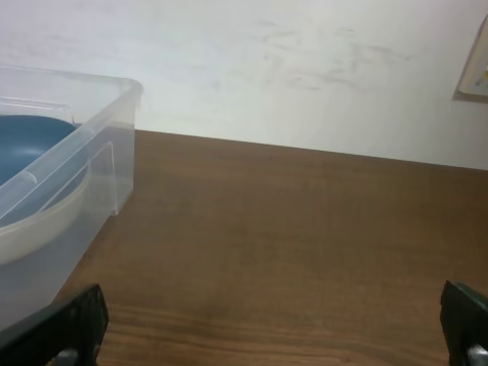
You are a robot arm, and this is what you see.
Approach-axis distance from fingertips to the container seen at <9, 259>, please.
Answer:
about 9.3cm
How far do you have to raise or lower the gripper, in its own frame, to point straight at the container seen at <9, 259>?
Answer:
down by 5.9cm
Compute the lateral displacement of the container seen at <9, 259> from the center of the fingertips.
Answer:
left by 16.0cm
